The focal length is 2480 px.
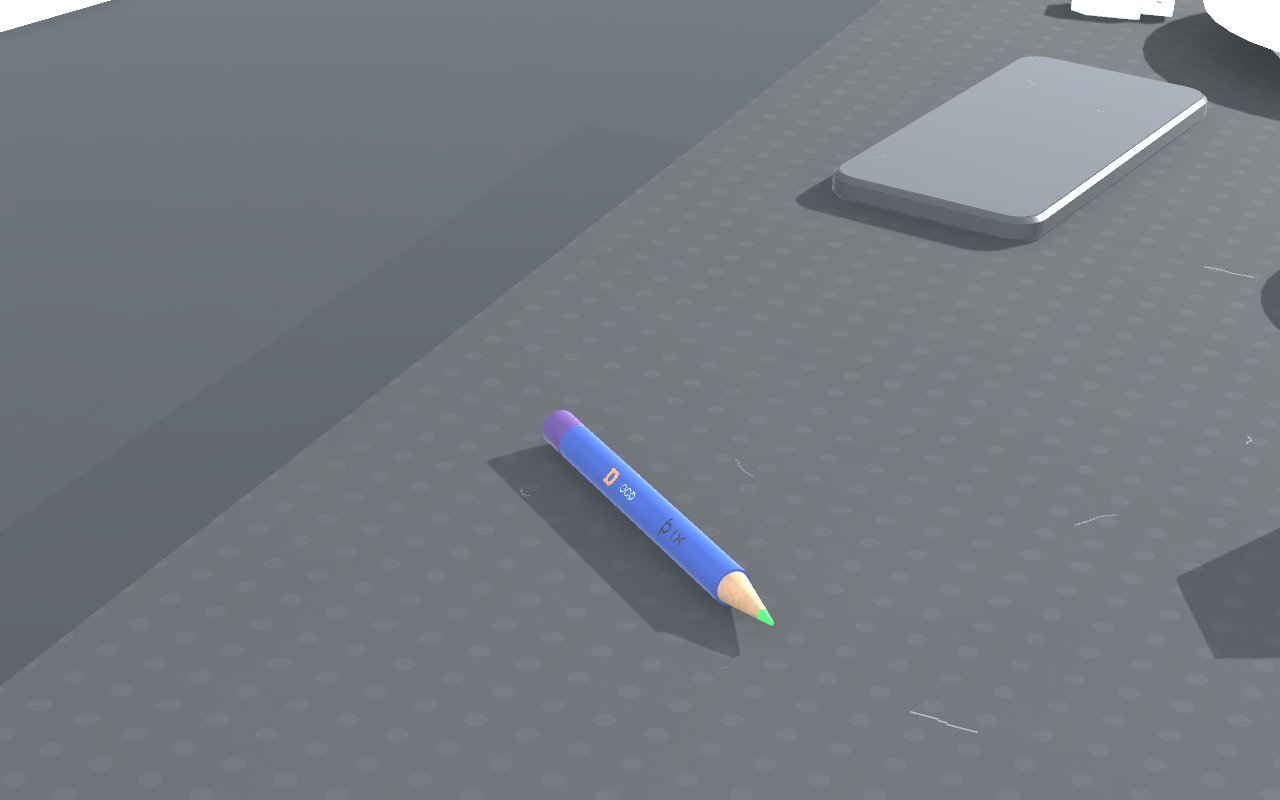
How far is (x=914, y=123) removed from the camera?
82.3 centimetres

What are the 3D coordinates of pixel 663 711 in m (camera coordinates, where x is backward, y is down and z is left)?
(-0.521, 0.065, -0.005)

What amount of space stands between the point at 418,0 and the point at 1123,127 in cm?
326.9

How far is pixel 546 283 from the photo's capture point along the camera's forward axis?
71.9 centimetres

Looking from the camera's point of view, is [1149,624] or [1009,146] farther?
[1009,146]

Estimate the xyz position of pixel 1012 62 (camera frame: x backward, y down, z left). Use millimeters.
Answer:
(-883, -120, -132)

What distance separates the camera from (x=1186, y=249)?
0.75 metres

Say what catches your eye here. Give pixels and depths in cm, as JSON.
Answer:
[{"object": "pen", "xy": [654, 515], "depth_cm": 58.0}]

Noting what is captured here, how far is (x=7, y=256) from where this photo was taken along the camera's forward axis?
3.04 metres

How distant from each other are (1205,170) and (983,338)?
0.16 m

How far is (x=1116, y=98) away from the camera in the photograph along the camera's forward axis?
851mm

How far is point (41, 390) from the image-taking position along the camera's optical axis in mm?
2710

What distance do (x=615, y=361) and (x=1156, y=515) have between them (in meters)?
0.15

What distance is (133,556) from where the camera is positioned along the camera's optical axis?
2.39m

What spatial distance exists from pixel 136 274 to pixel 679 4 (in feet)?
4.32

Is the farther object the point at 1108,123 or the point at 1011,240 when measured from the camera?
the point at 1108,123

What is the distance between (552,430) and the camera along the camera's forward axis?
24.42 inches
